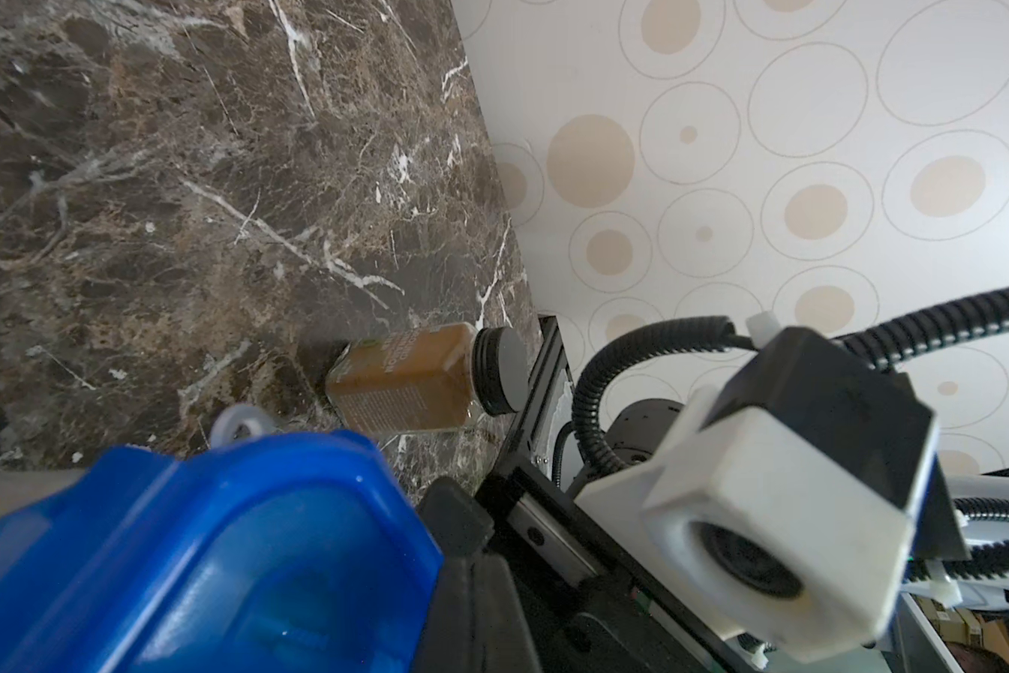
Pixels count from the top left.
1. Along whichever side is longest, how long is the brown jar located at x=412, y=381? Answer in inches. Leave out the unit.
4.3
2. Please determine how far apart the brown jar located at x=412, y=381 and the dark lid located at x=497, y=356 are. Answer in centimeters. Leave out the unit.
4.7
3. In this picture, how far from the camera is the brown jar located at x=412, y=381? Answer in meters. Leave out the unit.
0.260
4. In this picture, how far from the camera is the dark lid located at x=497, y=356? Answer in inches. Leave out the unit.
9.7
